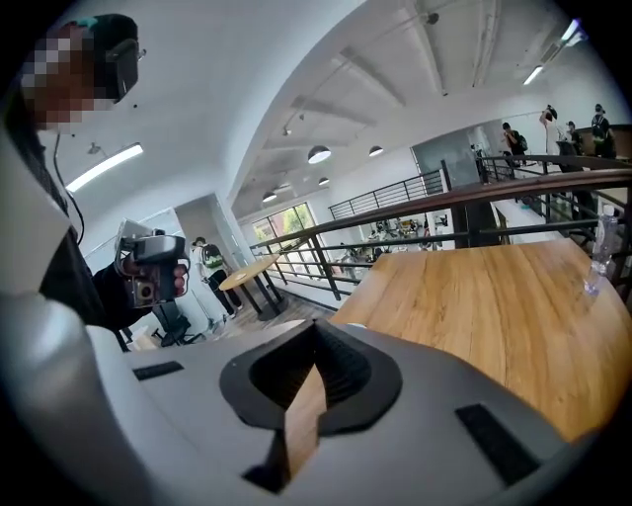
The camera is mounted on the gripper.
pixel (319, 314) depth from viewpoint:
1.61 meters.
